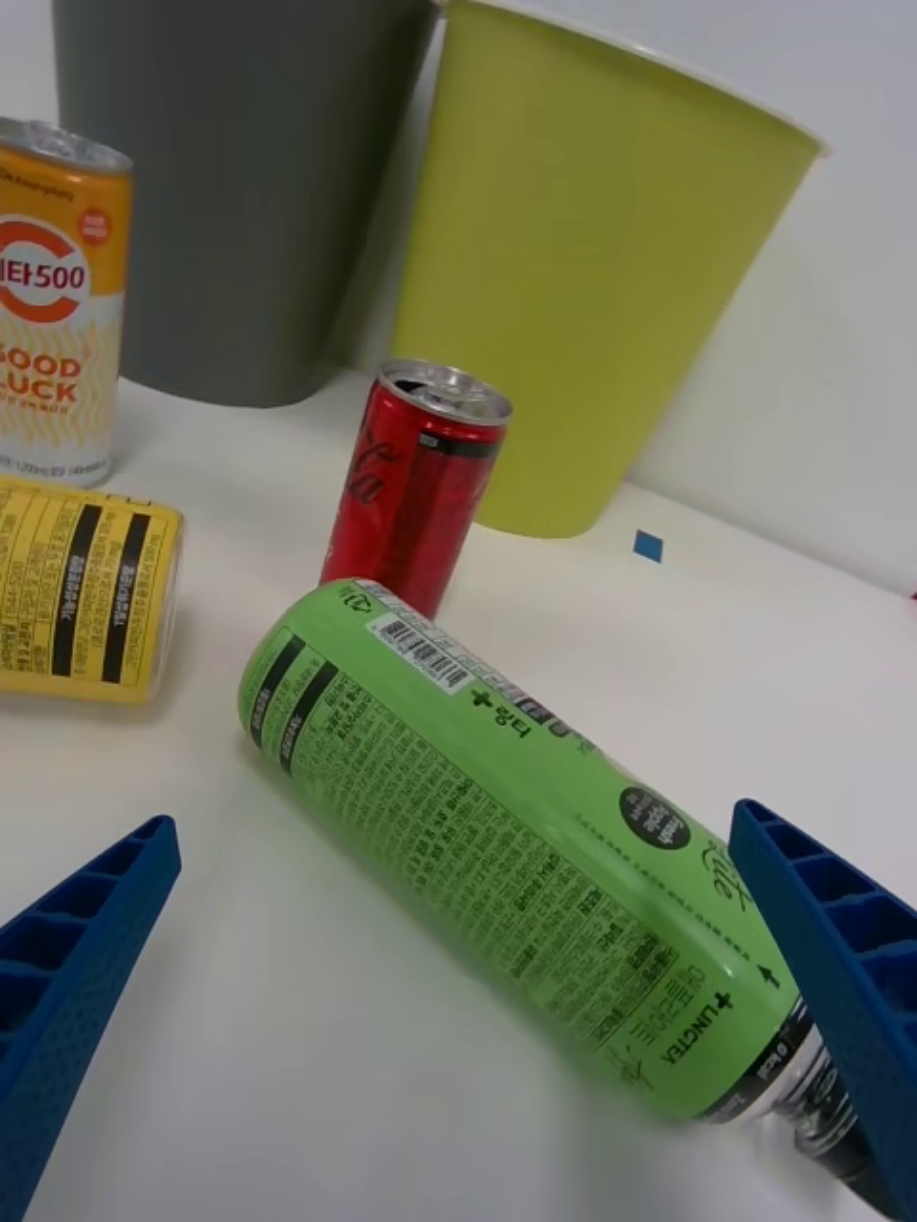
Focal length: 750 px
How long is the green bottle near (x=526, y=860), as best you can tell? Best guess, 19 centimeters.
The green bottle near (x=526, y=860) width? I'd put it at 7 centimeters.
Looking at this photo, what's the depth of the green bottle near (x=526, y=860)? 18 centimeters from the camera.
